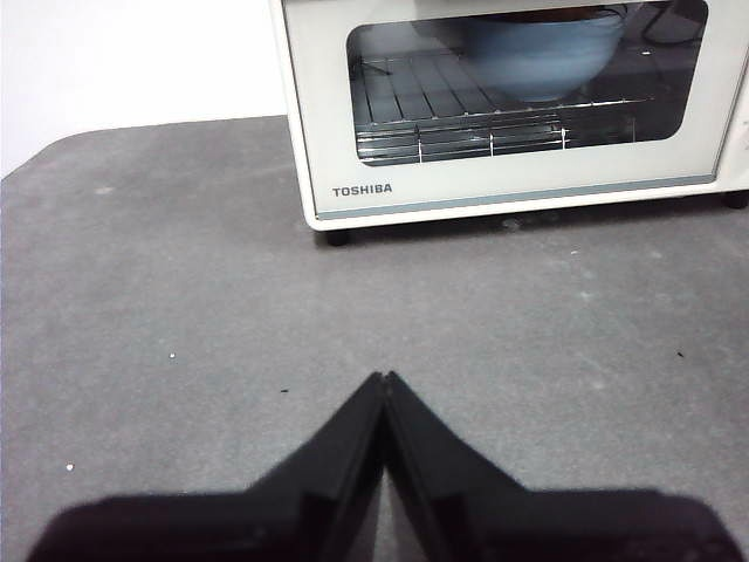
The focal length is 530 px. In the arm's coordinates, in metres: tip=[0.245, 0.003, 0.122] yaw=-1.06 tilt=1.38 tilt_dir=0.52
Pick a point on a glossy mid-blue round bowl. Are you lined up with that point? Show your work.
Glossy mid-blue round bowl: pixel (541, 53)
Where the gripper would land if lowered vertically: below the image
Offset right in the image ≈ 0.099 m
Offset up in the image ≈ 0.269 m
Image right, in the arm's axes = (cos(yaw), sin(yaw)) = (cos(-1.06), sin(-1.06)) = (0.489, -0.872)
Image up, in the arm's axes = (-sin(yaw), cos(yaw)) = (0.872, 0.489)
Move = offset right × image right + offset up × image up = 0.099 × (0.489, -0.872) + 0.269 × (0.872, 0.489) = (0.283, 0.045) m
Target = tip + move = (0.245, 0.003) + (0.283, 0.045) = (0.528, 0.048) m
Length of the move = √(0.283² + 0.045²) = 0.287 m
Lined up (within 0.02 m)? 0.287 ≥ 0.02, so no
